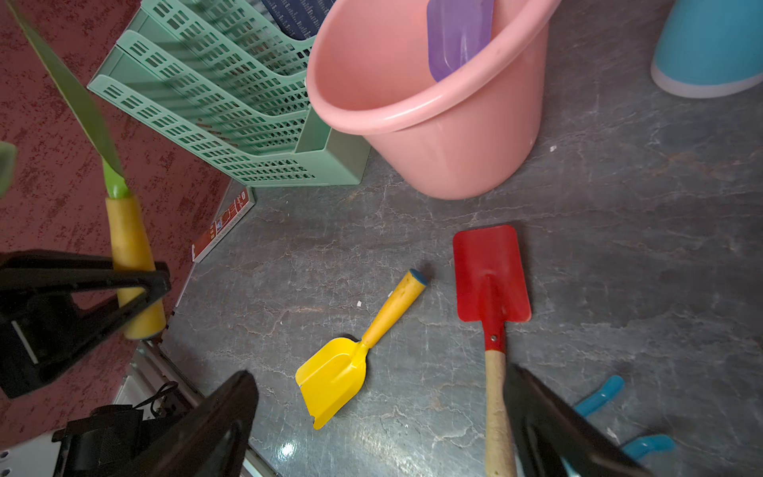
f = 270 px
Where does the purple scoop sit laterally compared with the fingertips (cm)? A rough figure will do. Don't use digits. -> right: eight centimetres
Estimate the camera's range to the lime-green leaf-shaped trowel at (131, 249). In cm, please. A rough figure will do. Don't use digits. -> nineteen centimetres
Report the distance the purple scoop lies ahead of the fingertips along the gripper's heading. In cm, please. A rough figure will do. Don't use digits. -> twenty-seven centimetres
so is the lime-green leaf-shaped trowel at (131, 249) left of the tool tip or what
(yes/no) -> yes
